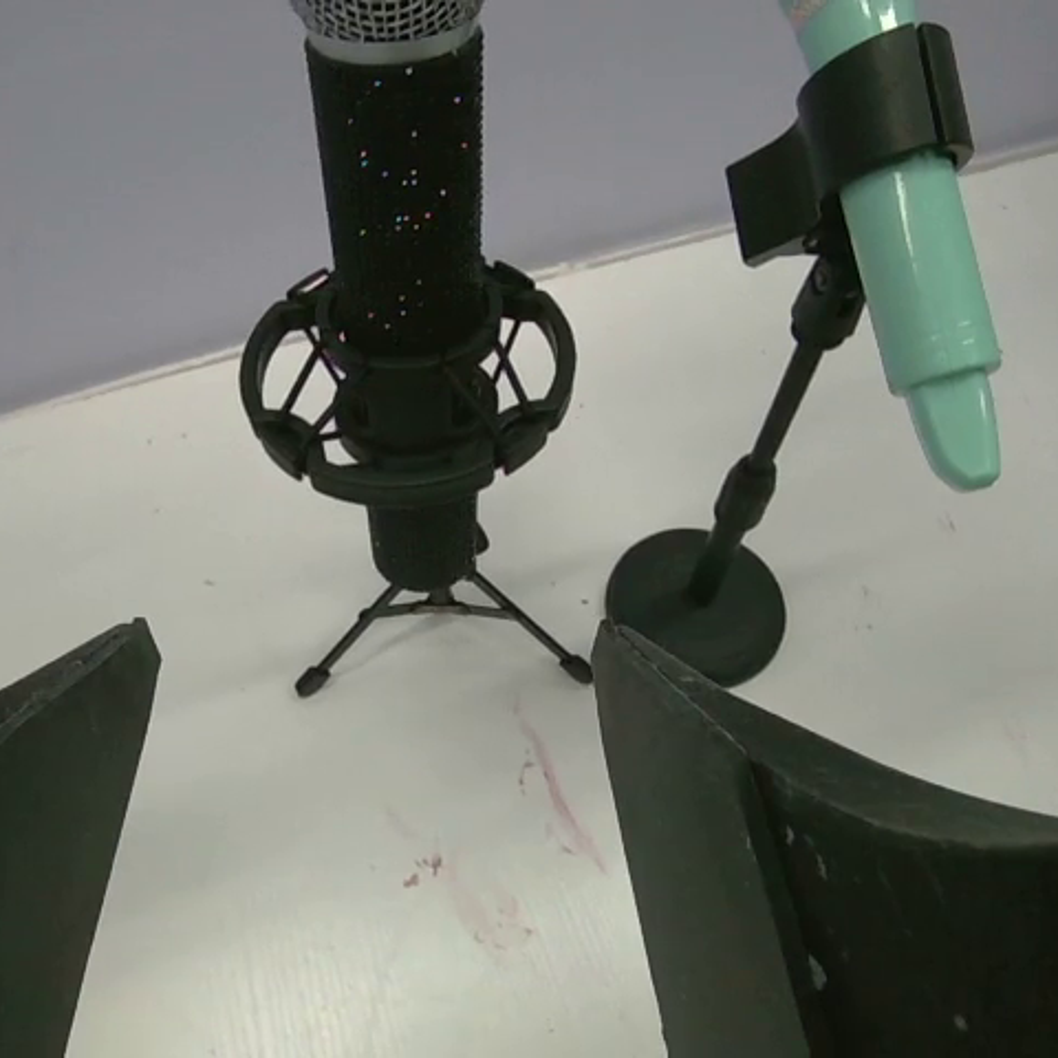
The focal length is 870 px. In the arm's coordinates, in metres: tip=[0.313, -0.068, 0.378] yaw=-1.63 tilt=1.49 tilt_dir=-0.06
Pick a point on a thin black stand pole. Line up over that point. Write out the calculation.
Thin black stand pole: pixel (691, 589)
Going straight down, the gripper lands at: (436, 981)
Error right in the image ~ 0.162 m
Error up in the image ~ 0.210 m
Image right, in the arm's axes = (cos(yaw), sin(yaw)) = (cos(-1.63), sin(-1.63)) = (-0.059, -0.998)
Image up, in the arm's axes = (-sin(yaw), cos(yaw)) = (0.998, -0.059)
Move = error right * image right + error up * image up = 0.162 * (-0.059, -0.998) + 0.210 * (0.998, -0.059) = (0.200, -0.174) m
Goal = tip + move = (0.313, -0.068) + (0.200, -0.174) = (0.513, -0.242) m
Distance to move = sqrt(0.200**2 + (-0.174)**2) = 0.265 m
Lined up before moving (within 0.02 m)? 0.265 >= 0.02, so no
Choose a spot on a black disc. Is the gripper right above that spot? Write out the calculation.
Black disc: pixel (728, 638)
Going straight down, the gripper lands at: (436, 981)
Error right in the image ~ 0.182 m
Error up in the image ~ 0.184 m
Image right, in the arm's axes = (cos(yaw), sin(yaw)) = (cos(-1.63), sin(-1.63)) = (-0.059, -0.998)
Image up, in the arm's axes = (-sin(yaw), cos(yaw)) = (0.998, -0.059)
Move = error right * image right + error up * image up = 0.182 * (-0.059, -0.998) + 0.184 * (0.998, -0.059) = (0.173, -0.192) m
Goal = tip + move = (0.313, -0.068) + (0.173, -0.192) = (0.486, -0.260) m
Distance to move = sqrt(0.173**2 + (-0.192)**2) = 0.258 m
Lined up (within 0.02 m)? 0.258 >= 0.02, so no
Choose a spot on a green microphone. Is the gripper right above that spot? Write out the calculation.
Green microphone: pixel (904, 214)
Going straight down, the gripper lands at: (436, 981)
Error right in the image ~ 0.162 m
Error up in the image ~ 0.170 m
Image right, in the arm's axes = (cos(yaw), sin(yaw)) = (cos(-1.63), sin(-1.63)) = (-0.059, -0.998)
Image up, in the arm's axes = (-sin(yaw), cos(yaw)) = (0.998, -0.059)
Move = error right * image right + error up * image up = 0.162 * (-0.059, -0.998) + 0.170 * (0.998, -0.059) = (0.160, -0.172) m
Goal = tip + move = (0.313, -0.068) + (0.160, -0.172) = (0.473, -0.240) m
Distance to move = sqrt(0.160**2 + (-0.172)**2) = 0.235 m
Lined up (within 0.02 m)? 0.235 >= 0.02, so no
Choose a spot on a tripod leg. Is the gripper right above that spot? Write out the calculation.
Tripod leg: pixel (571, 662)
Going straight down, the gripper lands at: (436, 981)
Error right in the image ~ 0.086 m
Error up in the image ~ 0.171 m
Image right, in the arm's axes = (cos(yaw), sin(yaw)) = (cos(-1.63), sin(-1.63)) = (-0.059, -0.998)
Image up, in the arm's axes = (-sin(yaw), cos(yaw)) = (0.998, -0.059)
Move = error right * image right + error up * image up = 0.086 * (-0.059, -0.998) + 0.171 * (0.998, -0.059) = (0.166, -0.096) m
Goal = tip + move = (0.313, -0.068) + (0.166, -0.096) = (0.479, -0.164) m
Distance to move = sqrt(0.166**2 + (-0.096)**2) = 0.192 m
Lined up (within 0.02 m)? 0.192 >= 0.02, so no
